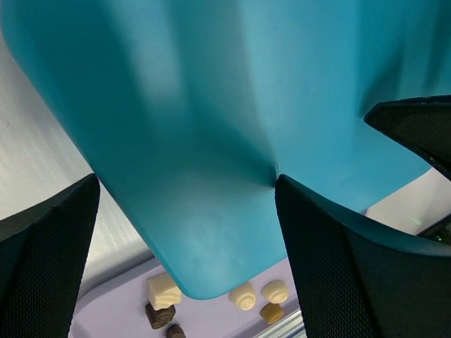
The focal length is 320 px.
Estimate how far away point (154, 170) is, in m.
0.125
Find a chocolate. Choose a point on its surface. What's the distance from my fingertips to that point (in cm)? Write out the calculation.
Where the fingertips would meet: at (186, 182), depth ~ 14.9 cm
Chocolate: at (158, 317), depth ~ 26.7 cm
Ahead = object depth - fingertip depth = 26.7 - 14.9 = 11.8 cm
Right of the fingertips ~ -2.6 cm
Down from the fingertips ~ 12.8 cm
Straight-line distance = sqrt(ahead**2 + right**2 + down**2) = sqrt(11.8**2 + (-2.6)**2 + 12.8**2) = 17.6 cm
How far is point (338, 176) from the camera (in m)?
0.161
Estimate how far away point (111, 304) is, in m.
0.255
